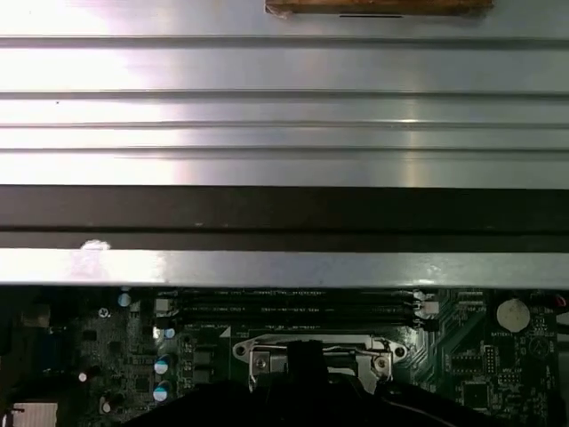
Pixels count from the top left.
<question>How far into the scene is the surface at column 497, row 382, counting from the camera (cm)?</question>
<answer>Depth: 20.9 centimetres.</answer>
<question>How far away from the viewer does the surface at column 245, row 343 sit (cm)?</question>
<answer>About 20.9 centimetres.</answer>
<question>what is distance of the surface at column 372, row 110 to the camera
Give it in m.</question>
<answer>Roughly 0.243 metres.</answer>
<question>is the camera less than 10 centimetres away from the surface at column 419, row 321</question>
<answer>Nope.</answer>
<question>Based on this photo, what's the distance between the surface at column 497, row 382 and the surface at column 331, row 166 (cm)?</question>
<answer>Roughly 16.9 centimetres in a straight line.</answer>
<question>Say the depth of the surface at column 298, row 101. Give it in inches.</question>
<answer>Somewhere near 9.5 inches.</answer>
